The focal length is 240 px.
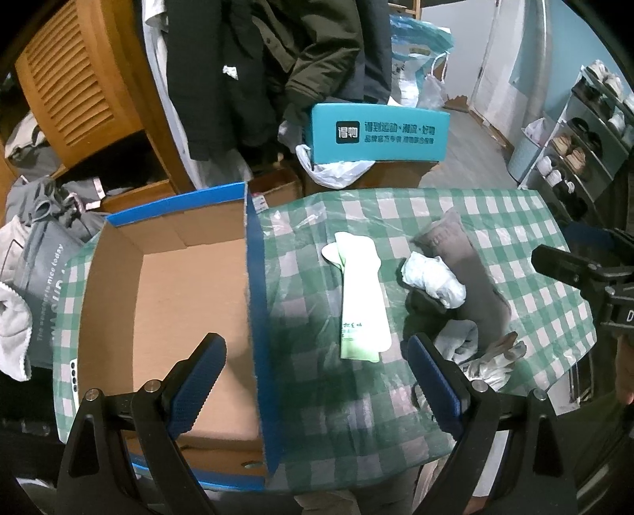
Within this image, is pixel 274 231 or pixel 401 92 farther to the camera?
pixel 401 92

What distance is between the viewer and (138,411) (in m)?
0.050

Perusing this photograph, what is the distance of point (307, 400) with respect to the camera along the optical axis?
0.818ft

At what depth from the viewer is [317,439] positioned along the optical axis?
225mm

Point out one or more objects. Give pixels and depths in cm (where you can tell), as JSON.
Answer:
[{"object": "long brown-grey sock", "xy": [472, 273], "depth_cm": 27.0}, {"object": "teal box", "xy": [379, 133], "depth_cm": 45.6}, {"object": "wooden wardrobe", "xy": [79, 91]}, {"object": "balled white sock", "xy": [434, 279], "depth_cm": 26.6}, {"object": "flat pale green sock", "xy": [363, 305], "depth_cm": 28.8}, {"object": "green checked tablecloth", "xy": [317, 420], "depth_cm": 23.6}]

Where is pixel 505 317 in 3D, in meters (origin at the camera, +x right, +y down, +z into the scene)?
(0.276, 0.074, 0.267)

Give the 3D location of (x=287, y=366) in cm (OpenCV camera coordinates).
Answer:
(-3.3, 11.8, 27.0)

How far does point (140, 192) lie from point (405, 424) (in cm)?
92.0

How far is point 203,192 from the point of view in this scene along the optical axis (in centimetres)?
25.0

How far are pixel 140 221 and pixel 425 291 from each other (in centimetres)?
38.8

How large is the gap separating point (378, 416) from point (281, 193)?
62.3 centimetres

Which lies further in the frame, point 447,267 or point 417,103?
point 417,103

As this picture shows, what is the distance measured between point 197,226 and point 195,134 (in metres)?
0.287

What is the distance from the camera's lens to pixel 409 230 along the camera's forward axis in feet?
1.175

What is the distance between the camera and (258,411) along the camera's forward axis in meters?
0.149

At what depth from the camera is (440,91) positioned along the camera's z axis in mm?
438

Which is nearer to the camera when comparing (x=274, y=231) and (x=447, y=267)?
(x=447, y=267)

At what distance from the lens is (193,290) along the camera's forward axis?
1.028ft
